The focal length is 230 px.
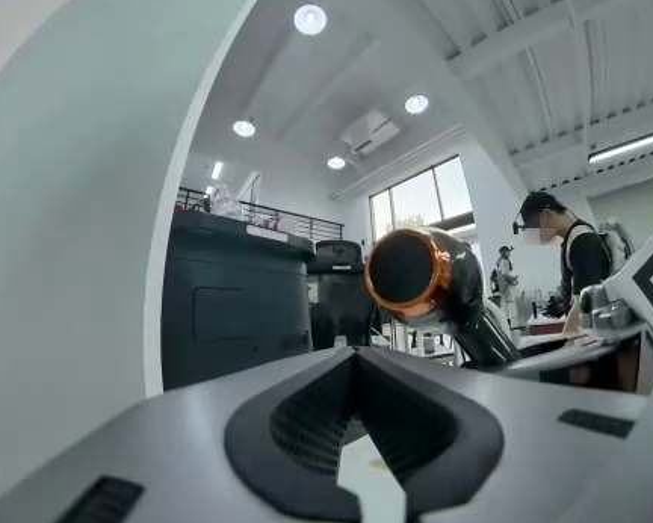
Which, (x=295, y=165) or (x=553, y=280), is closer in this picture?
(x=553, y=280)

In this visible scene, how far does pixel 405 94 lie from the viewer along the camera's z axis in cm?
409.2

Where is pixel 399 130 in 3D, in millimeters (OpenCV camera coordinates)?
(1851, -3393, 5147)

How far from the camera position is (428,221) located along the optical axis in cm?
549.4

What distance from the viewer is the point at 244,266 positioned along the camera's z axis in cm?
59.9

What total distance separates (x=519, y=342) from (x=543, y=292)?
3.651 m

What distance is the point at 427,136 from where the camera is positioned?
15.425 feet

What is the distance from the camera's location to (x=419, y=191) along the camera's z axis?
18.685 ft

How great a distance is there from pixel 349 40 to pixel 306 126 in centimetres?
248.8

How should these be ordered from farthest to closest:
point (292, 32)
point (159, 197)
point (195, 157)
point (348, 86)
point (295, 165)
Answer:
point (295, 165)
point (195, 157)
point (348, 86)
point (292, 32)
point (159, 197)

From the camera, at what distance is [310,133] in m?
5.536

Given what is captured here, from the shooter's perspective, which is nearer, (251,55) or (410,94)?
(251,55)

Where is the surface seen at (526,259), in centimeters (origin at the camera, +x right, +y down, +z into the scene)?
(386.9, 4.9, 349.0)

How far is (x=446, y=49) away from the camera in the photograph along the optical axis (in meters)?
1.162

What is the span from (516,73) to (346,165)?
5883 mm

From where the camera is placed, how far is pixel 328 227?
7.487m

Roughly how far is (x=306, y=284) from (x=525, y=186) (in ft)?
14.054

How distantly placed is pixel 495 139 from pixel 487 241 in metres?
2.976

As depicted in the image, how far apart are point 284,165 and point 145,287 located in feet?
22.867

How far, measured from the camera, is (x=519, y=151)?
2.259 metres

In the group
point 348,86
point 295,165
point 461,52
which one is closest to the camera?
point 461,52

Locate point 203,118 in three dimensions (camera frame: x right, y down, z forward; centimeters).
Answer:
(-312.7, -339.4, 473.1)

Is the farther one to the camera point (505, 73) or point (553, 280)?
point (553, 280)
